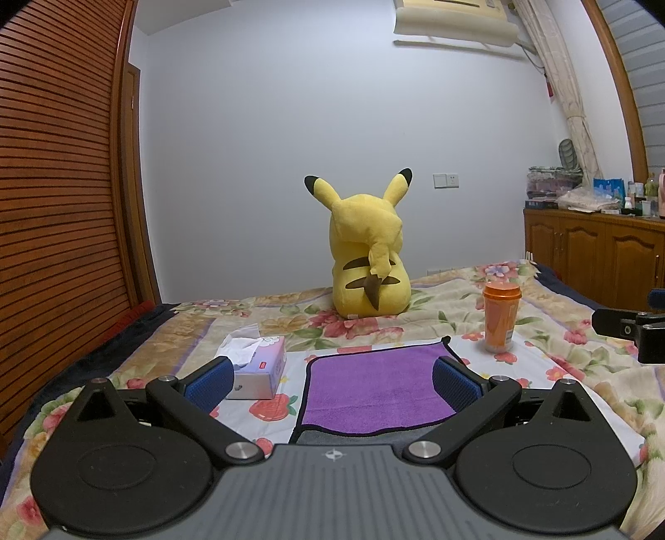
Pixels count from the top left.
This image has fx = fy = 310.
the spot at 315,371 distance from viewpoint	0.57 m.
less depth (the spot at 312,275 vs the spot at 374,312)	The spot at 374,312.
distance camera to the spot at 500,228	1.86 m.
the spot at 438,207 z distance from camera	1.83 m.
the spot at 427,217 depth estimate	1.84 m.
